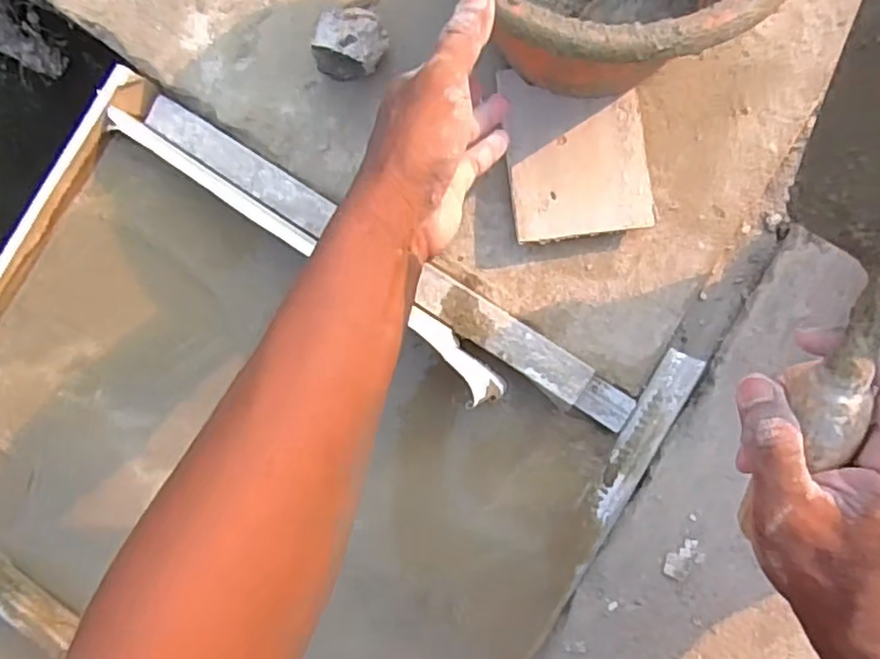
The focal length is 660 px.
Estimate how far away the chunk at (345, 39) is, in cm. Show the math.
Endpoints: (310, 43), (388, 43)
Actual size ≈ 6.0 cm
Apparent size = 388 − 310 = 78 px
Depth = focal length × actual size / apparent size = 660 × 6.0 / 78 = 50.8 cm
